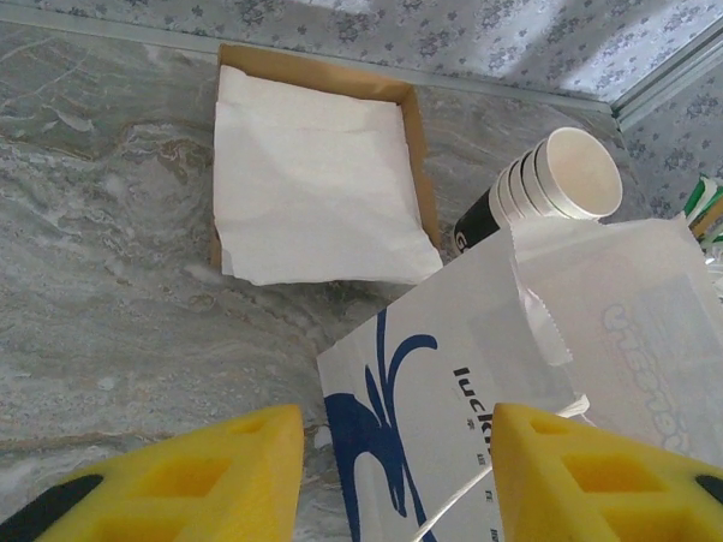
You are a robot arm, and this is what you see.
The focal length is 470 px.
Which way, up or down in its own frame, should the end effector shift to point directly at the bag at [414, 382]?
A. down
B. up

A.

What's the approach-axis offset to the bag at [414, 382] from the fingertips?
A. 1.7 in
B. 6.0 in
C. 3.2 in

B.

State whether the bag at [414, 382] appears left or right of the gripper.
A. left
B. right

B.

